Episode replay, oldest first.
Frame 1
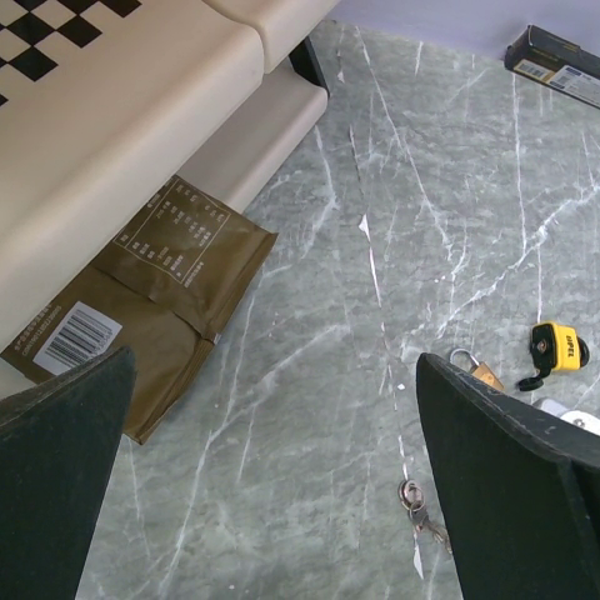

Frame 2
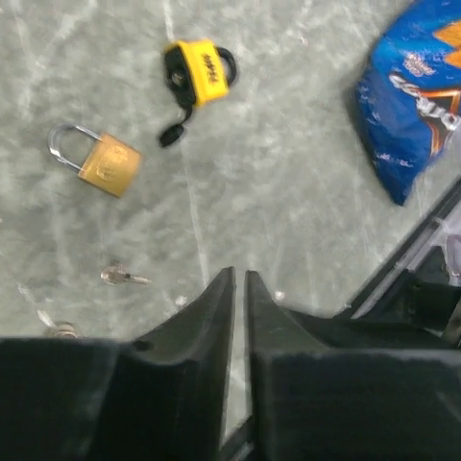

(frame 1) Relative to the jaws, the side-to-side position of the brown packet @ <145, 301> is 10 cm left.
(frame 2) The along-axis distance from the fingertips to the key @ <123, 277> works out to 7 cm.
